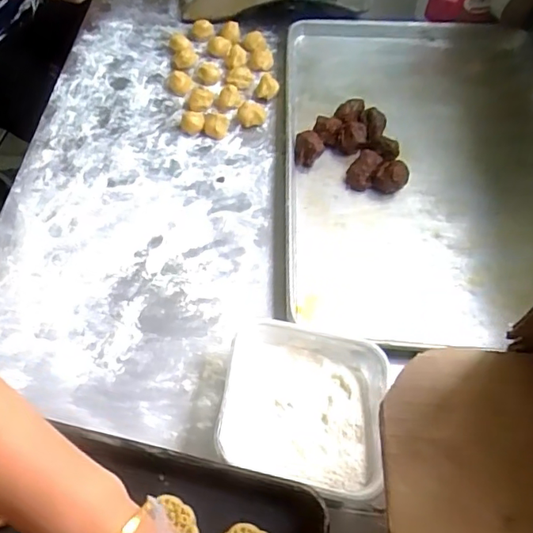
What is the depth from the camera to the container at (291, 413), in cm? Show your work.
Edge pixels: (325, 334), (326, 500)
Real size parallel to the image plane ≈ 16.7 cm
Size in the image = √((326 − 325)² + (500 − 334)²) = 166 px
Focal length ≈ 520 px
Depth = focal length × real size ÷ size in the image = 520 × 16.7 ÷ 166 = 52.3 cm
